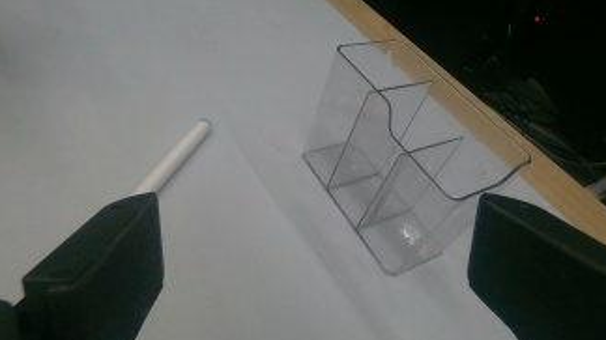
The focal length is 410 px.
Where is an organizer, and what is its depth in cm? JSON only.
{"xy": [406, 154], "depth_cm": 23.5}
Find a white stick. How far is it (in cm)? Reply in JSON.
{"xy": [156, 180], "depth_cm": 28.5}
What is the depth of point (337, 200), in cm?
31.5
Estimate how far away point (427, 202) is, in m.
0.23
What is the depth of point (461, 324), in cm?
27.2
